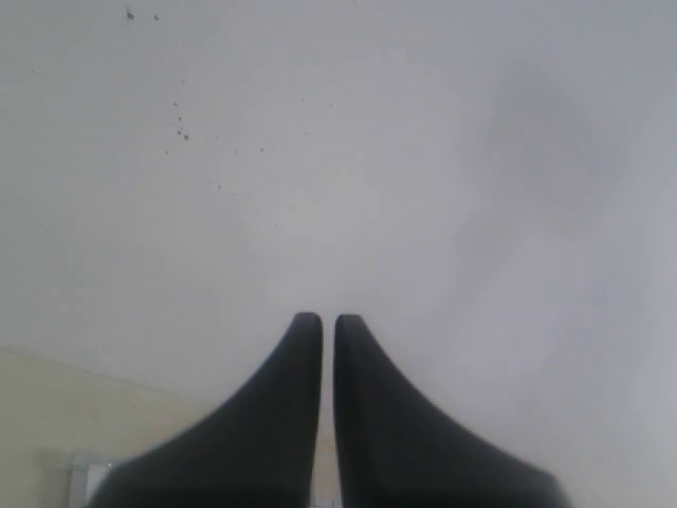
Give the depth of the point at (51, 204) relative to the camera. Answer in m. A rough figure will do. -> about 0.56 m
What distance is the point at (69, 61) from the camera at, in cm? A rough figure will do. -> about 52 cm
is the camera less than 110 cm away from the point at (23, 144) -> yes
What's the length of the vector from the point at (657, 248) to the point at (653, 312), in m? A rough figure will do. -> about 0.11 m
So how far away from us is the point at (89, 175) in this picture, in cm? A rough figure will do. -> about 56 cm
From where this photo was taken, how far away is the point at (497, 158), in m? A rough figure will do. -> about 0.65 m
